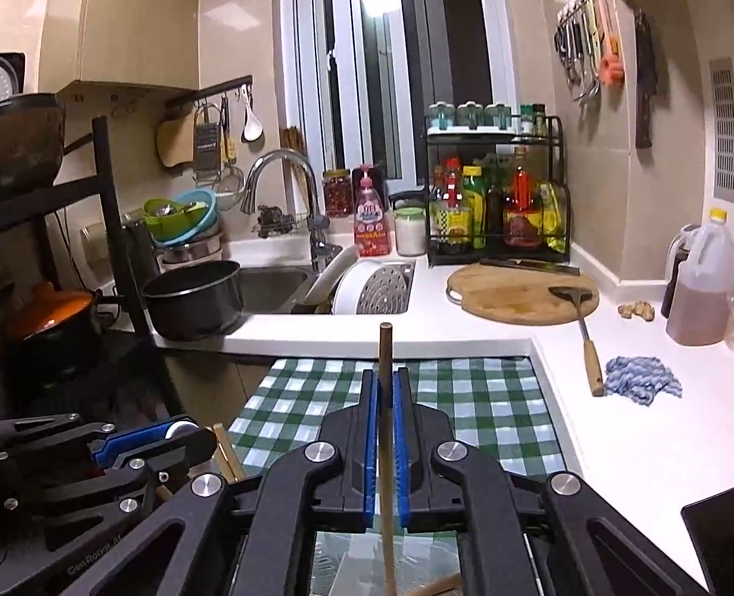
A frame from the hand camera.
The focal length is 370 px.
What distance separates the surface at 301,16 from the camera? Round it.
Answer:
around 102 centimetres
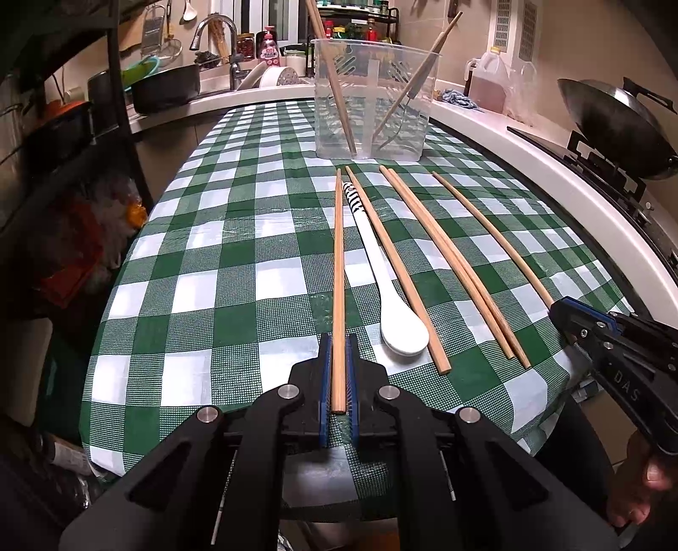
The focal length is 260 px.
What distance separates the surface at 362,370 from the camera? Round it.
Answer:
around 9 centimetres
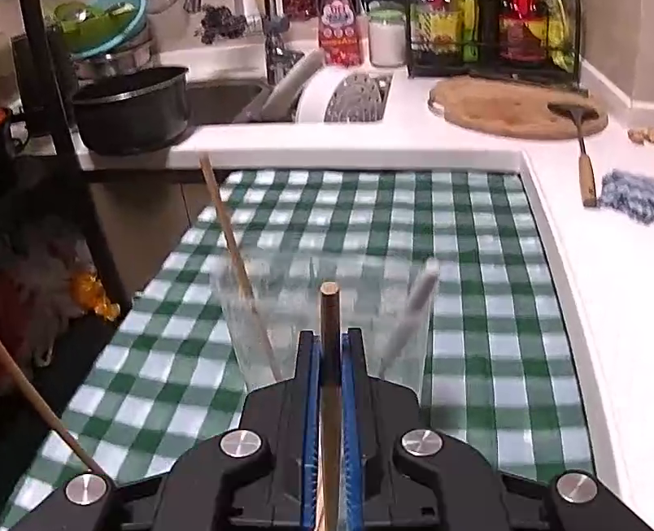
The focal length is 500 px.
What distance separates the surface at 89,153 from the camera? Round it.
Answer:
around 86 centimetres
